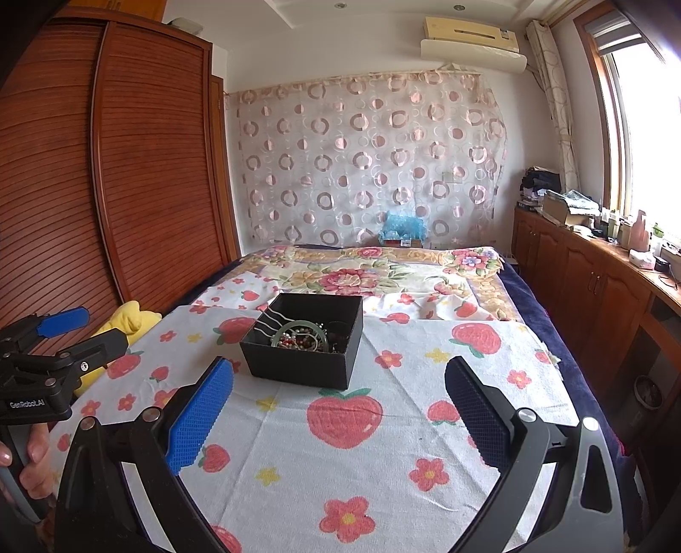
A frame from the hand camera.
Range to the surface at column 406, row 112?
~1.66 m.

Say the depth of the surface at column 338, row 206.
~2.10 m.

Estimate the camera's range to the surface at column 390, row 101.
~1.64 m.

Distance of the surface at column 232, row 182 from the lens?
~2.16 m.

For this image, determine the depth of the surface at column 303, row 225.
~2.23 m.

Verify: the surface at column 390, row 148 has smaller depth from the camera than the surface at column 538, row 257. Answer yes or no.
No.

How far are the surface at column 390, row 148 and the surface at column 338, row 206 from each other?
~0.64 m.

